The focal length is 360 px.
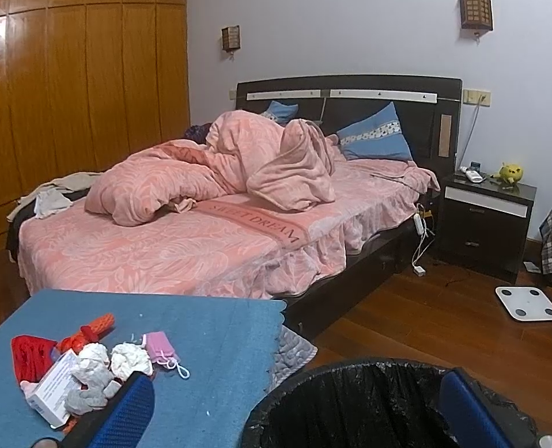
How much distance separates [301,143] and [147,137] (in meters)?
2.718

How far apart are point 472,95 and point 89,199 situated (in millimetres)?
2118

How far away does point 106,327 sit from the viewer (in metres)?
0.542

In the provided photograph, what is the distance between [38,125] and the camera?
8.445 feet

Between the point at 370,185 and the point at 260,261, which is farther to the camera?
the point at 370,185

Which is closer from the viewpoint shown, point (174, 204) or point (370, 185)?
point (174, 204)

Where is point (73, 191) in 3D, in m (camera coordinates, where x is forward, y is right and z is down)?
(1.732, -1.119, -0.212)

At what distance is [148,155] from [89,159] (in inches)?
74.32

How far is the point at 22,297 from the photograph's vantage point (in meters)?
1.776

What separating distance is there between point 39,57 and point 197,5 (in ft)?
5.684

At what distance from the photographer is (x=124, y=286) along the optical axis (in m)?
0.817

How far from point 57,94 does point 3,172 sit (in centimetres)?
83.9

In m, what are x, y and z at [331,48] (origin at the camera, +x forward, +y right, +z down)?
(2.388, 0.384, -1.324)

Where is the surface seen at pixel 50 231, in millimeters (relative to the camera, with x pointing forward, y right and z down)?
(1259, -935, 1)

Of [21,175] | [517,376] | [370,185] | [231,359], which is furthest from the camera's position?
[21,175]

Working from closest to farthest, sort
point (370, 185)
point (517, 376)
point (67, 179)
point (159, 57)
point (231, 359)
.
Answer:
1. point (231, 359)
2. point (517, 376)
3. point (370, 185)
4. point (67, 179)
5. point (159, 57)

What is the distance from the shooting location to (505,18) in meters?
1.495

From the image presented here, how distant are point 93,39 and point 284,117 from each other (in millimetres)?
2073

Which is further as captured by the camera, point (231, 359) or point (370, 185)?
point (370, 185)

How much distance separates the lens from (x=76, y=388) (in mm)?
387

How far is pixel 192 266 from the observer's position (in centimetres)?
91.3

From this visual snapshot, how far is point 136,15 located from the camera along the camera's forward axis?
2.970m

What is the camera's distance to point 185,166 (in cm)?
139.2
